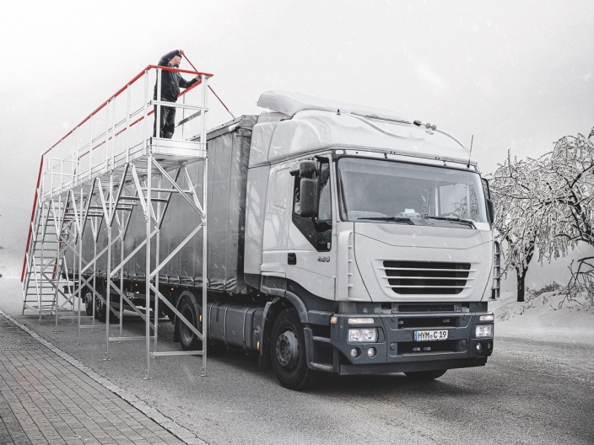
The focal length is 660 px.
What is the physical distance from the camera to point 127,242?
1504 centimetres

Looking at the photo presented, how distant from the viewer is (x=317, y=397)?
8004 mm

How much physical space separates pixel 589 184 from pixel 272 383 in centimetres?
1413

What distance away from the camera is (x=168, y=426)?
628 cm

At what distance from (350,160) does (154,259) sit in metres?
6.69

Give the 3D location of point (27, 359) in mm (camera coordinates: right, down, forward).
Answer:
(-4282, 2178, 10430)

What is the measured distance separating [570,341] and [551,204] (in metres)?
5.80

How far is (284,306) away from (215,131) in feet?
10.9

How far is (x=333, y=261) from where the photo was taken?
7619mm

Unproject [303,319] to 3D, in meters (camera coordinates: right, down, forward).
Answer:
(0.08, 1.17, 7.91)

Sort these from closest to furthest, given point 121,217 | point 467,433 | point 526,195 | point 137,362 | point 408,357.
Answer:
point 467,433 < point 408,357 < point 137,362 < point 121,217 < point 526,195

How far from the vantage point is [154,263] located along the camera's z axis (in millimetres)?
13160

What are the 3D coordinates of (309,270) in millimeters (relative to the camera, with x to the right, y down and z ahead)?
(148, 588, 8003)

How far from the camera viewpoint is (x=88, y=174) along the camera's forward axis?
45.0 feet

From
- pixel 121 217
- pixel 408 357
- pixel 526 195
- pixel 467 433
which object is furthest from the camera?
pixel 526 195

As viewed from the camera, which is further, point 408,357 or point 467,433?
point 408,357

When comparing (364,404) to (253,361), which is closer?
(364,404)

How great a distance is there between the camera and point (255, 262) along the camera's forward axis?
9.24 meters

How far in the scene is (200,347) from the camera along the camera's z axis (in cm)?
1104

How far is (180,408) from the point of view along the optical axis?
23.7 ft

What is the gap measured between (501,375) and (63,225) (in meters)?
11.7

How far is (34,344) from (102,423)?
671 centimetres

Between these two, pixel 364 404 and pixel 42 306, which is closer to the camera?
pixel 364 404
